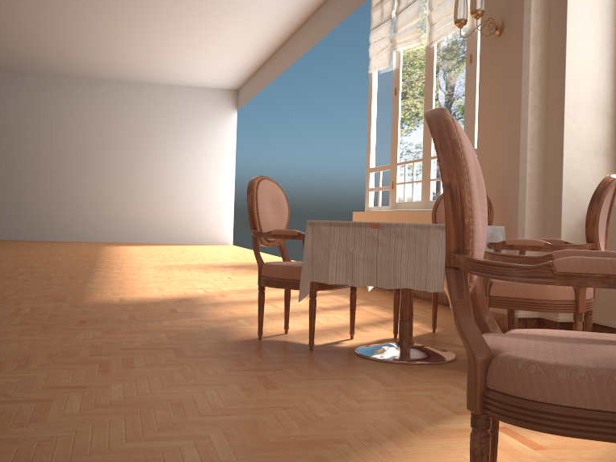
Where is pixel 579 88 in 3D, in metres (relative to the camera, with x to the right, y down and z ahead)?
(1.58, -0.83, 4.18)

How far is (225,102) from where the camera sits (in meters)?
18.3

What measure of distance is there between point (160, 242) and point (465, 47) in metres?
12.9

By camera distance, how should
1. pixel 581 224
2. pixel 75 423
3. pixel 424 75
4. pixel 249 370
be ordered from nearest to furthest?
pixel 75 423
pixel 249 370
pixel 581 224
pixel 424 75

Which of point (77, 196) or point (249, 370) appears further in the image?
point (77, 196)

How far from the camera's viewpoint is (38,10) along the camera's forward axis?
11.6 m

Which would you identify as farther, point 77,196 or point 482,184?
point 77,196

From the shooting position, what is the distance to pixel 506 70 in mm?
4499

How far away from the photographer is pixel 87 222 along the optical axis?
17.4 m

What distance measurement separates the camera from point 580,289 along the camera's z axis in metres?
3.15

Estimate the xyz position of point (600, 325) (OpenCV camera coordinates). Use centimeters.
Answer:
(167, 54, 413)

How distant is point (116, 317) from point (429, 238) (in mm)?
2396

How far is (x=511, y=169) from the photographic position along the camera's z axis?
174 inches

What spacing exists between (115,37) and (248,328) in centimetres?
1032

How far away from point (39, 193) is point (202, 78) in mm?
4791

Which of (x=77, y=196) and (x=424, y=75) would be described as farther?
(x=77, y=196)

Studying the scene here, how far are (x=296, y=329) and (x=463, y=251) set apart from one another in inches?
123

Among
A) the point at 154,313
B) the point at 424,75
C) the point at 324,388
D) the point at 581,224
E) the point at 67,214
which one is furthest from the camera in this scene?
the point at 67,214

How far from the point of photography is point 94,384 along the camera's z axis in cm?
283

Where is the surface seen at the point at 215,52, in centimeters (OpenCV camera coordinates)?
(-185, -358, 1429)

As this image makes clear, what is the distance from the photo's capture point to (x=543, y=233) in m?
4.34

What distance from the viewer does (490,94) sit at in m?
4.69

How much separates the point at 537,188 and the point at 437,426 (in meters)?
2.31
